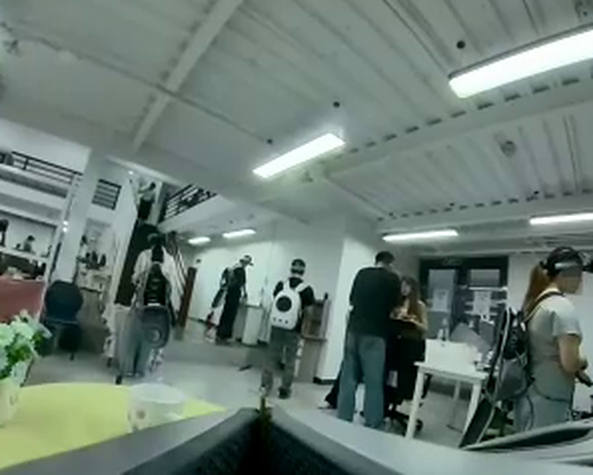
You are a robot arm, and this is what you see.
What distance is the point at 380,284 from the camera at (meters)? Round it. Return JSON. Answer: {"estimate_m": 2.7}
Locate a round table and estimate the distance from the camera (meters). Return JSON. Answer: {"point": [50, 430], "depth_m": 0.3}
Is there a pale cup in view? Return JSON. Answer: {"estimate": true}
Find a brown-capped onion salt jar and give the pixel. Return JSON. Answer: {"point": null}
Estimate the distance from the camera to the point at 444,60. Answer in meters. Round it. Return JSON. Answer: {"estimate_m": 2.1}
